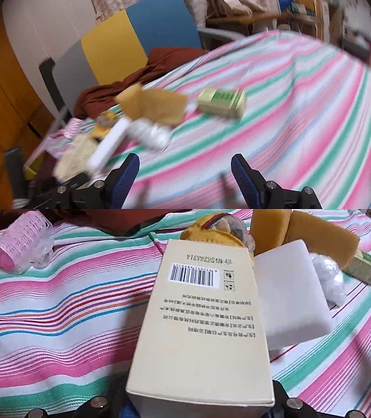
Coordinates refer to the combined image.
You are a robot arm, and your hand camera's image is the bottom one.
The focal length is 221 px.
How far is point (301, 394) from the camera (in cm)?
12.3
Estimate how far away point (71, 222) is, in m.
0.223
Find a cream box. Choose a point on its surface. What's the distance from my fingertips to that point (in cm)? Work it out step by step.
Where the fingertips would meet: pixel (195, 358), depth ≈ 13.1 cm
Cream box: pixel (201, 327), depth ≈ 8.5 cm
Forward = object depth - fingertip depth = 8.5 - 13.1 = -4.6 cm
Right of the fingertips ≈ 0.2 cm
Down from the fingertips ≈ -2.5 cm
Total distance = √(forward² + right² + down²) = √((-4.6)² + 0.2² + (-2.5)²) = 5.2 cm
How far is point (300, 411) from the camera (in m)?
0.069
